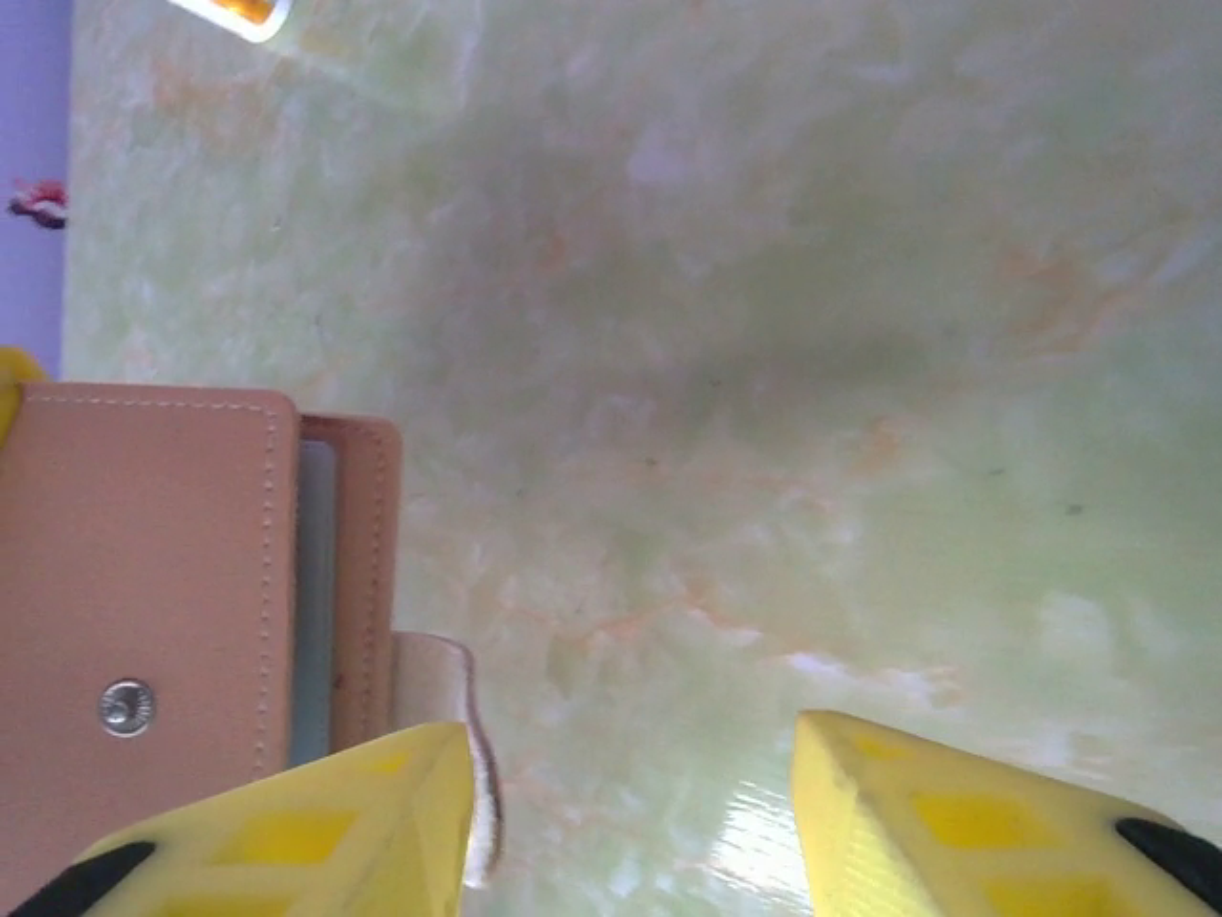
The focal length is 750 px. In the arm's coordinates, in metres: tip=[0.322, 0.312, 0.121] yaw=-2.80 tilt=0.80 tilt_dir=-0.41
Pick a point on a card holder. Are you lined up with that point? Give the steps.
Card holder: at (153, 612)
Spot straight below the gripper: (896, 635)
Error right in the picture ≈ -0.075 m
Error up in the picture ≈ 0.016 m
Picture right, in the arm's axes = (cos(yaw), sin(yaw)) = (cos(-2.80), sin(-2.80)) = (-0.942, -0.335)
Picture up, in the arm's axes = (-sin(yaw), cos(yaw)) = (0.335, -0.942)
Move = error right * picture right + error up * picture up = -0.075 * (-0.942, -0.335) + 0.016 * (0.335, -0.942) = (0.076, 0.010) m
Goal = tip + move = (0.322, 0.312) + (0.076, 0.010) = (0.398, 0.322) m
Length of the move = sqrt(0.076^2 + 0.010^2) = 0.077 m
Lined up (within 0.02 m)? 0.077 >= 0.02, so no
